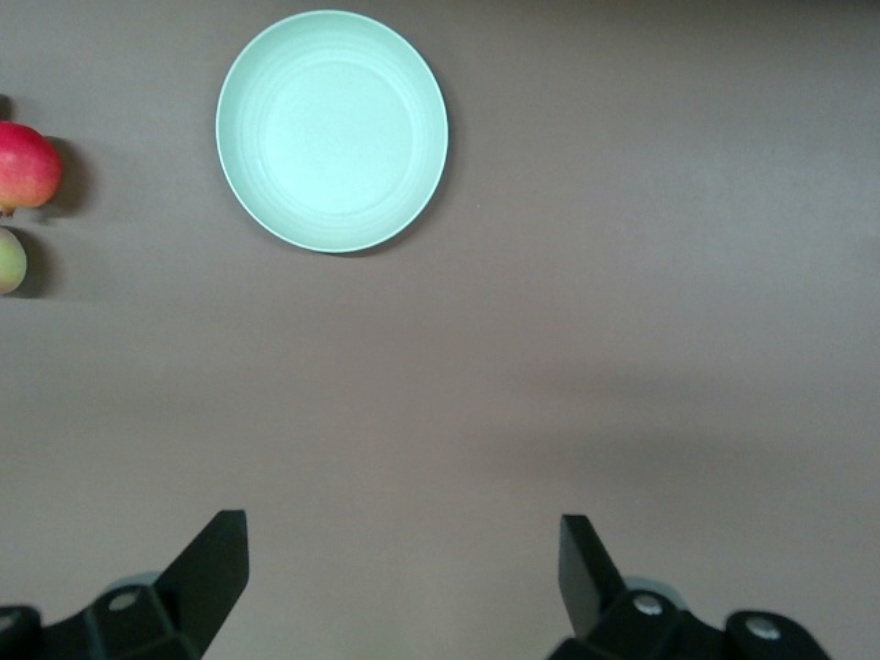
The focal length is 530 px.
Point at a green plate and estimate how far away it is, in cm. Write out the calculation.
Pixel: (334, 129)
Edges: (246, 46), (415, 215)
Apparent size = sqrt((415 - 246)^2 + (215 - 46)^2) = 239 px
Physical size ≈ 22.7 cm
Depth = focal length * physical size / apparent size = 530 * 22.7 / 239 = 50.3 cm
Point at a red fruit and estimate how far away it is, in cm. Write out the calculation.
Pixel: (29, 158)
Edges: (30, 128), (30, 206)
Apparent size = 206 - 128 = 78 px
Physical size ≈ 7.2 cm
Depth = focal length * physical size / apparent size = 530 * 7.2 / 78 = 48.9 cm
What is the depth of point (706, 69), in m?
0.529
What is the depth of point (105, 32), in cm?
52.4
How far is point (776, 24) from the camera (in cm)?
52.2
